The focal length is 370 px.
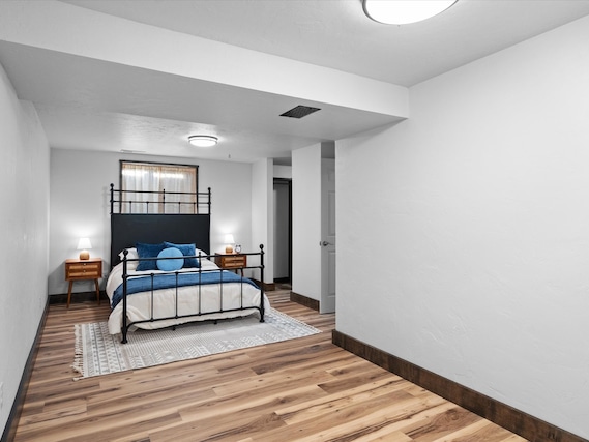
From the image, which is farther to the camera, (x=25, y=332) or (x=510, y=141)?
(x=25, y=332)

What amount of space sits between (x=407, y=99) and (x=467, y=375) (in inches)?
84.2

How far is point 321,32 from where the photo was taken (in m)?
2.17

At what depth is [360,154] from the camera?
11.8ft

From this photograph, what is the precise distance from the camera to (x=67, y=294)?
5650 millimetres

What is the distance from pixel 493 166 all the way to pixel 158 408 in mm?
2805

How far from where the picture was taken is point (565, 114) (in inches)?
84.2

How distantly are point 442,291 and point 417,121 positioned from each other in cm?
134

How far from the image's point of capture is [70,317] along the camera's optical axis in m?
4.87

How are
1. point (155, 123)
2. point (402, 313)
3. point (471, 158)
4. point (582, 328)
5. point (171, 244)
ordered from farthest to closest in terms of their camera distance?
point (171, 244) > point (155, 123) > point (402, 313) > point (471, 158) > point (582, 328)

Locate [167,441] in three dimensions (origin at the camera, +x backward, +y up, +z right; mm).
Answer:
(-2217, -1319, -763)

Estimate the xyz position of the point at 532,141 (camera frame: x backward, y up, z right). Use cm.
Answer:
(-229, 48, 142)

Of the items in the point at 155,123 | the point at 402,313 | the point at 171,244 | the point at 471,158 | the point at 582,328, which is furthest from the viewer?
the point at 171,244

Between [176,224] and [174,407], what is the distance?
4.17 meters

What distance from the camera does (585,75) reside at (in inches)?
80.9

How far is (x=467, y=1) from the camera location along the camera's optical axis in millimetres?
1878

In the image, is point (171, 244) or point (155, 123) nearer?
point (155, 123)

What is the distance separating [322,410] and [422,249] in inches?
55.3

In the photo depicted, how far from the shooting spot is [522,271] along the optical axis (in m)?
2.33

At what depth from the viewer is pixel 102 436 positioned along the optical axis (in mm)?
2243

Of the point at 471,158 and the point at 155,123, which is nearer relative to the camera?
the point at 471,158

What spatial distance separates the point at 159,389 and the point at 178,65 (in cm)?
236

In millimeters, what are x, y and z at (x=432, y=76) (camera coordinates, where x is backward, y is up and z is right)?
(-2868, 1094, 1037)
